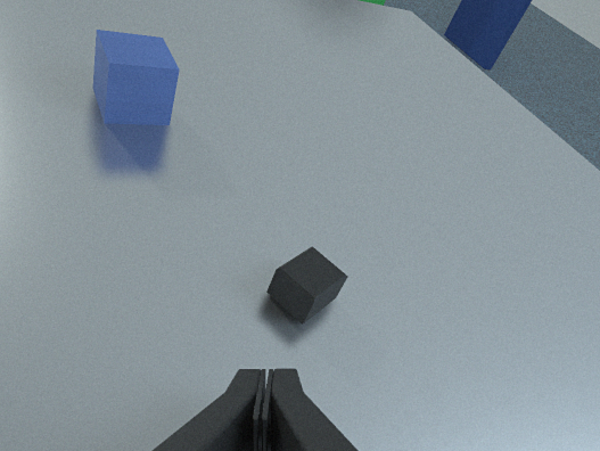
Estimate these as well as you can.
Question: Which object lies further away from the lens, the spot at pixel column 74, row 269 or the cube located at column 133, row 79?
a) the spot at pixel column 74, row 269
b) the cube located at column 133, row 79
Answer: b) the cube located at column 133, row 79

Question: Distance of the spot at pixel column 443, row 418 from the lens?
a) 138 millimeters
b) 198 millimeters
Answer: b) 198 millimeters

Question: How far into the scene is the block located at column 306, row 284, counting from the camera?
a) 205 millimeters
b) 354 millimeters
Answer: a) 205 millimeters

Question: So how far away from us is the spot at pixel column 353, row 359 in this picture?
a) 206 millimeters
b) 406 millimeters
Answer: a) 206 millimeters

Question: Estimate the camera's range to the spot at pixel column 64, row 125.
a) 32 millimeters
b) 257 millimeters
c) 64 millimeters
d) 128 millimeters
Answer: b) 257 millimeters

